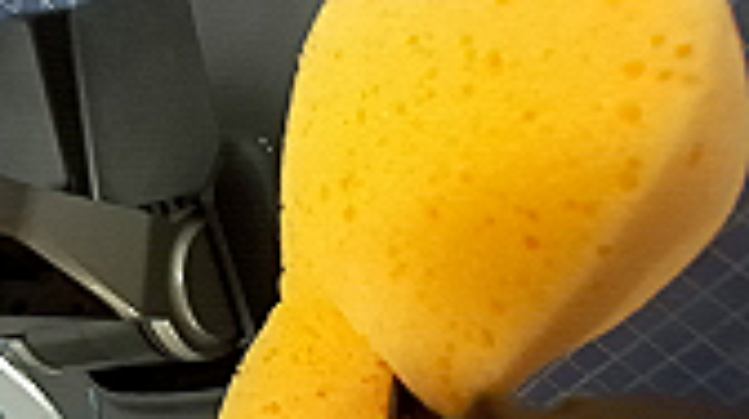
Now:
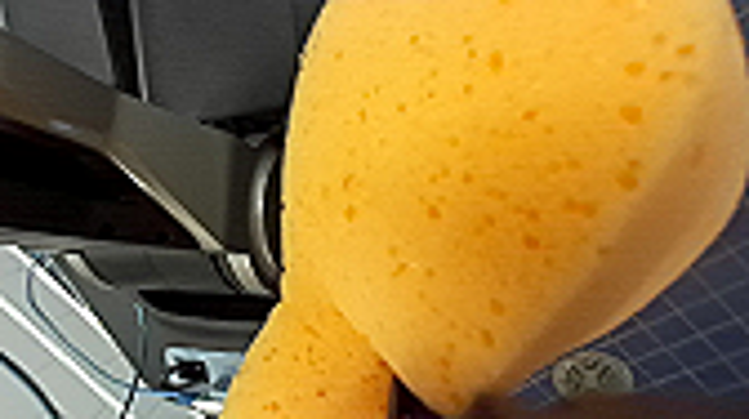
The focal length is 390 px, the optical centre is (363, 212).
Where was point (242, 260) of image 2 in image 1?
[167, 327]
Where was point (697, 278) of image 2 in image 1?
[656, 302]
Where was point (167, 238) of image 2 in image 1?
[82, 309]
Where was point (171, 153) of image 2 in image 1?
[89, 235]
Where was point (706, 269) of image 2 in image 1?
[662, 292]
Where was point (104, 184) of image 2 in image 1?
[26, 267]
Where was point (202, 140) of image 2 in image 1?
[121, 221]
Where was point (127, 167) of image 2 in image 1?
[43, 249]
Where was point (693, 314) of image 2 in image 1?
[662, 339]
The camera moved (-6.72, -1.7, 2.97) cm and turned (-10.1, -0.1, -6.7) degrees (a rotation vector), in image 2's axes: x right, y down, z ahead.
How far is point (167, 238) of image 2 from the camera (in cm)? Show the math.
Match in image 1: (82, 309)
Lens distortion: small
Without the rotation = (82, 309) rotated by (10.1, 0.1, 6.7) degrees = (83, 206)
Disparity in x = 83 - 167 = -84 px
Pixels from centre = 83 - 363 = -280 px
Depth = (focal length * move right - pixels from centre * move ahead) / disparity = (390 * (-6.72) - (-280) * 2.97) / (-84) = (-2620.8 - (-831.6)) / (-84) = -1789.2 / (-84) = 21.3 cm
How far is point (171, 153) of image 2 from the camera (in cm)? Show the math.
Match in image 1: (89, 235)
Lens distortion: small
Without the rotation = (89, 235) rotated by (10.1, 0.1, 6.7) degrees = (90, 134)
Disparity in x = 90 - 171 = -81 px
Pixels from centre = 90 - 363 = -273 px
Depth = (focal length * move right - pixels from centre * move ahead) / disparity = (390 * (-6.72) - (-273) * 2.97) / (-81) = (-2620.8 - (-810.81)) / (-81) = -1809.99 / (-81) = 22.3 cm
